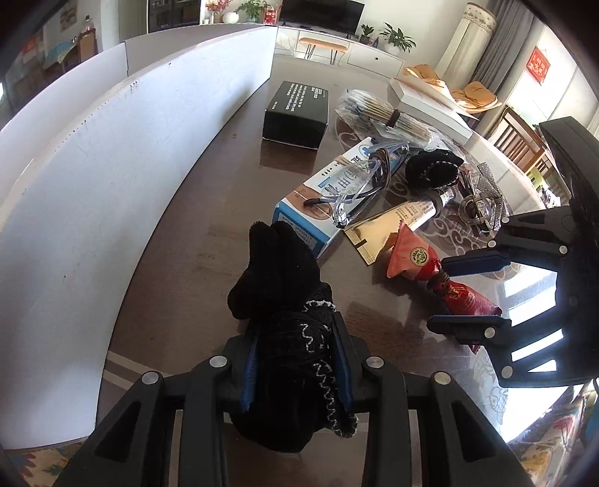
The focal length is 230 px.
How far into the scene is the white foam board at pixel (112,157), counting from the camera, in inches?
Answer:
3.1 in
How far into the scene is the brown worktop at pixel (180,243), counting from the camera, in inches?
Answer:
5.8 in
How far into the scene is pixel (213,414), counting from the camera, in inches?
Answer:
2.1 in
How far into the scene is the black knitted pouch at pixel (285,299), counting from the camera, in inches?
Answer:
4.4 in
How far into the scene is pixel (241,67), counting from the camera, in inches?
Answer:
7.2 in
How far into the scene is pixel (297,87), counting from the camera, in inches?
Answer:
8.6 in
